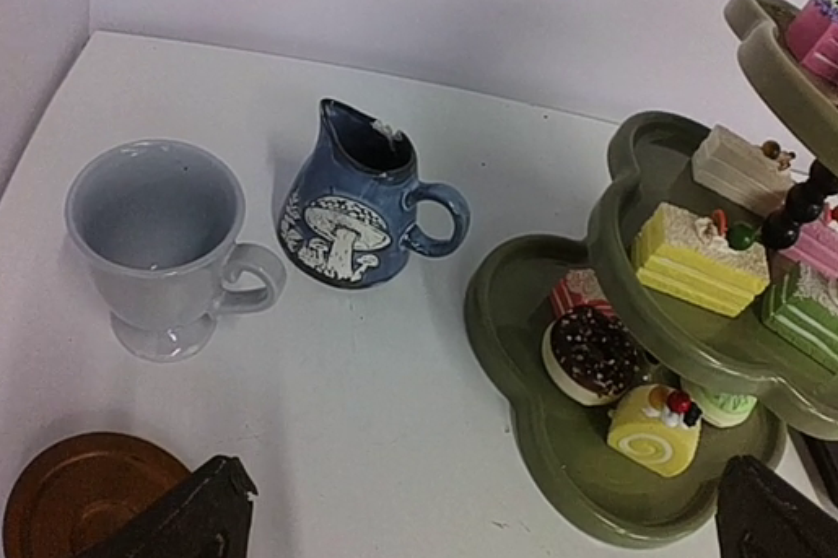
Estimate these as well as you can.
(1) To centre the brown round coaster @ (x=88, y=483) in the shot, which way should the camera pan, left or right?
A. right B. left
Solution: B
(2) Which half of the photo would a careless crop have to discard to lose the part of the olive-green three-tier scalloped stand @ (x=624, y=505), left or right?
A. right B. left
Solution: A
